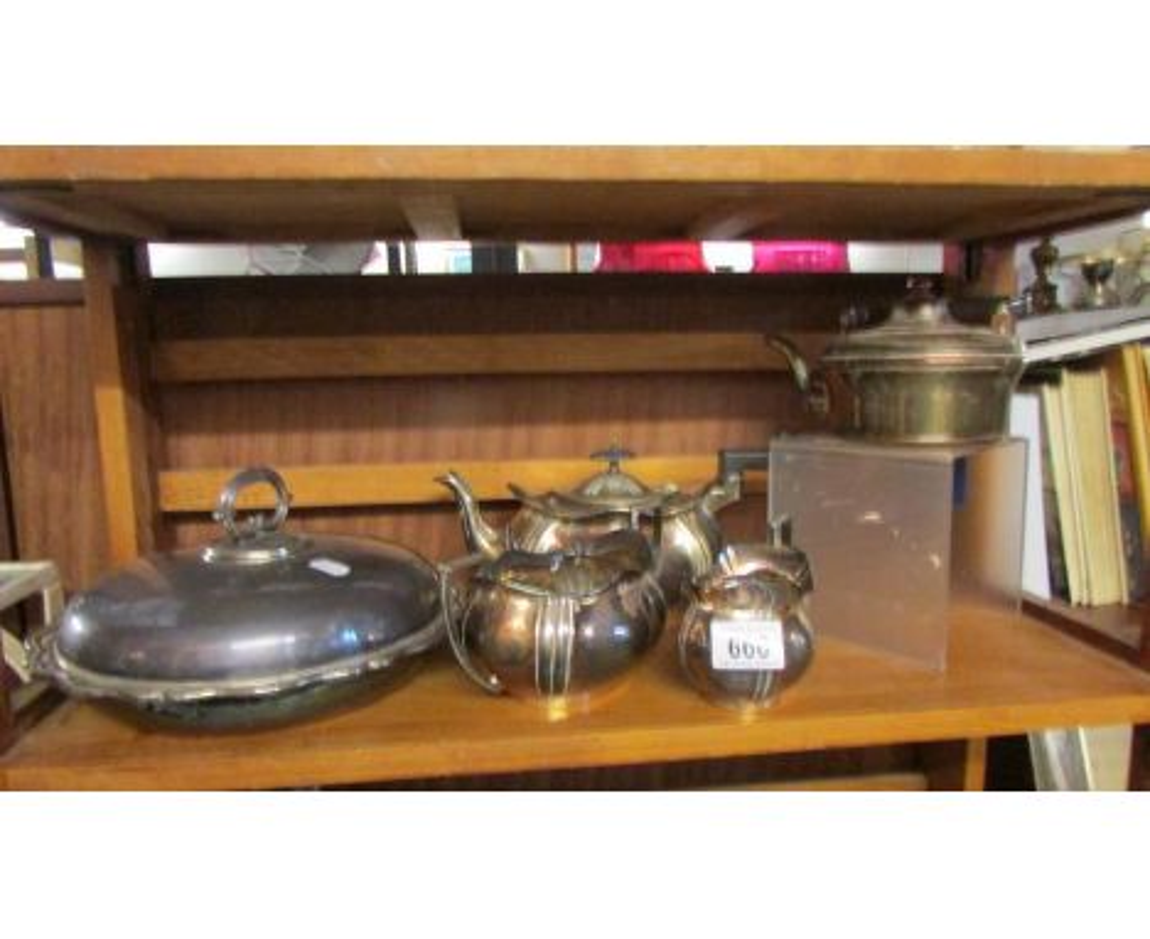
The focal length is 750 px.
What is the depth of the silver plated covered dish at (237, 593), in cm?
53.5
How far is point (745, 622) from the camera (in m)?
0.573
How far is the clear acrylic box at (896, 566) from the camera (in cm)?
71.0
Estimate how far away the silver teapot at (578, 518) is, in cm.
70.3
